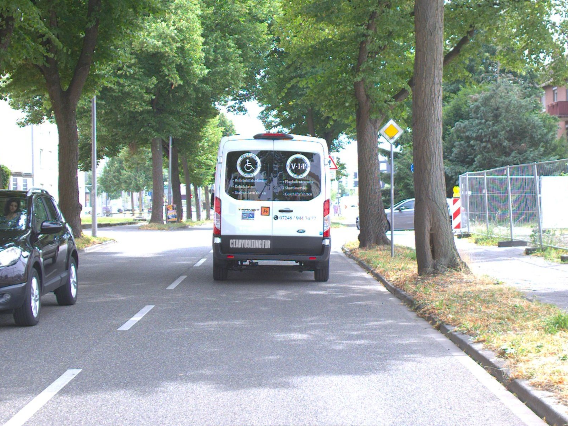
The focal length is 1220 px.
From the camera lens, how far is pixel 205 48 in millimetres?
55367

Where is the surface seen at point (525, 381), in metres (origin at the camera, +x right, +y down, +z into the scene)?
(1.84, 1.28, 9.27)

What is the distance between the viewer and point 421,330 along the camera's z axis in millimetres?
13629

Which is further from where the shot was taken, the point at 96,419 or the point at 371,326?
the point at 371,326

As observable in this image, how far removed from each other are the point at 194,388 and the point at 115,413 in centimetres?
122

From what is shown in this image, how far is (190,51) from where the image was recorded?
5533 centimetres

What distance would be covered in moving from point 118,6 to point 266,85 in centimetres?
2908

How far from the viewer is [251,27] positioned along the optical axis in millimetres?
62056

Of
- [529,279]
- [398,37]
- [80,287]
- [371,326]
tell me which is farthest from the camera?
[398,37]

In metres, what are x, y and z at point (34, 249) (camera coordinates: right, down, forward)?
(-2.90, 0.42, 14.17)

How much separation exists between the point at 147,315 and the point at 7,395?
5.87 metres

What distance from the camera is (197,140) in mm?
71583

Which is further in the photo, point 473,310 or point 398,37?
point 398,37

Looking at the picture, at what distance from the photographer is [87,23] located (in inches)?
1410

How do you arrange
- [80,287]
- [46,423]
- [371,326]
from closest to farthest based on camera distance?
[46,423] → [371,326] → [80,287]

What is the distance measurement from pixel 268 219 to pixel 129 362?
8.76 meters

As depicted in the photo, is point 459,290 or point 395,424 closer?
point 395,424

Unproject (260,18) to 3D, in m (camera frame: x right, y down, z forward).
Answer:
(-1.17, -9.78, 61.57)

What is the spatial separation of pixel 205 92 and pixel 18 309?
44755 millimetres

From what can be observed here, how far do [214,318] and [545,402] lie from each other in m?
6.94

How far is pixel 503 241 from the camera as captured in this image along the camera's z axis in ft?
106

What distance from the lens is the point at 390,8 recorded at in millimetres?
28176

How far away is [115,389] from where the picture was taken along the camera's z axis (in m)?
9.37
